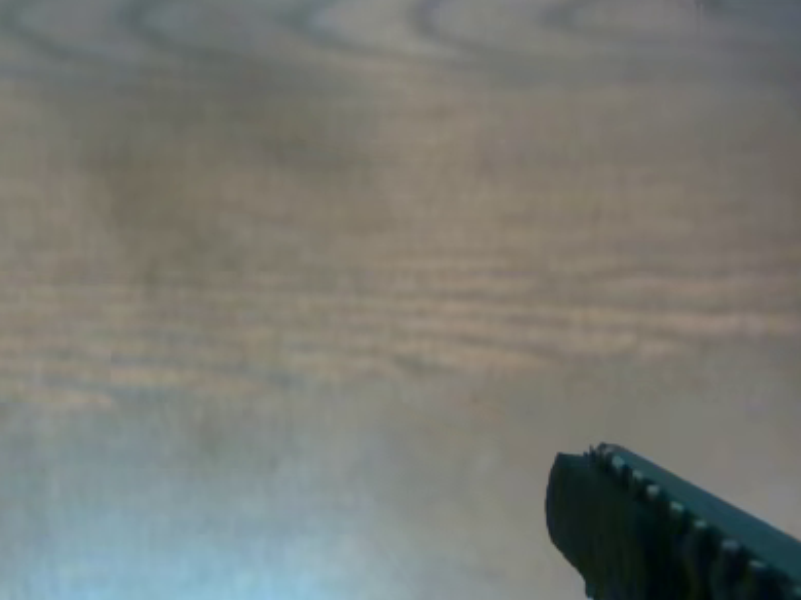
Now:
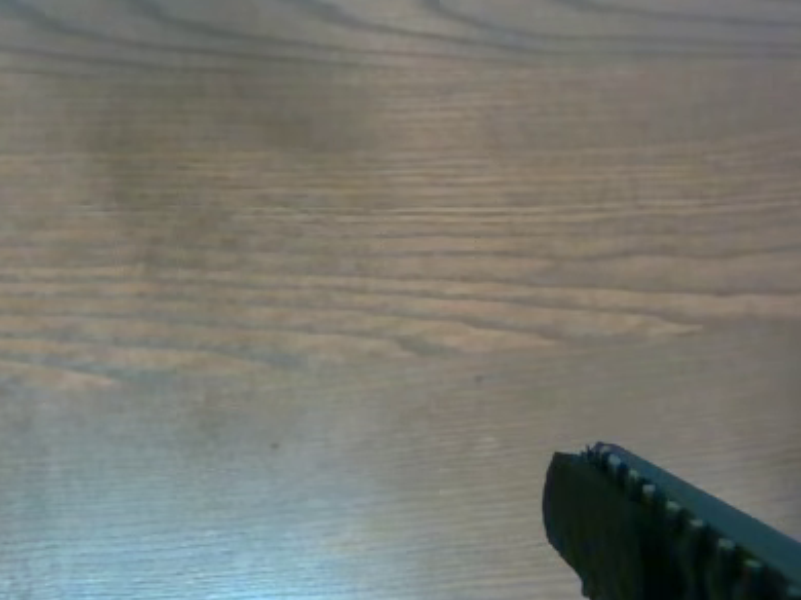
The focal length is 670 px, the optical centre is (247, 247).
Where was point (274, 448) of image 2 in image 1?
[273, 467]
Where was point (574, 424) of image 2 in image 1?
[569, 442]
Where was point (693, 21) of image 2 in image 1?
[680, 45]
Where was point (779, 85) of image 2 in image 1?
[765, 107]
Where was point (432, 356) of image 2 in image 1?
[429, 374]
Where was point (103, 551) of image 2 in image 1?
[103, 570]
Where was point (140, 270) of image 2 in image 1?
[141, 289]
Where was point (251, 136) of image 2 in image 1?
[250, 158]
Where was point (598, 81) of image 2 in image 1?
[589, 103]
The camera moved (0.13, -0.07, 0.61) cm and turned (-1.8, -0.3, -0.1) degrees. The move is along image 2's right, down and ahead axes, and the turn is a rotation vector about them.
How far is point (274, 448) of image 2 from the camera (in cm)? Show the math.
Match in image 1: (273, 467)
Lens distortion: small
With the camera's turn undone = (273, 467) rotated by (1.8, 0.3, 0.1) degrees = (276, 444)
Parallax in y = 444 − 448 = -4 px, too small to triangulate
Depth by eye ≈ 38.4 cm
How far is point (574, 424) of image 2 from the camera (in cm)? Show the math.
Match in image 1: (569, 442)
Lens distortion: small
With the camera's turn undone = (569, 442) rotated by (1.8, 0.3, 0.1) degrees = (570, 420)
Parallax in x = 570 − 574 = -4 px, too small to triangulate
Depth by eye ≈ 40.9 cm
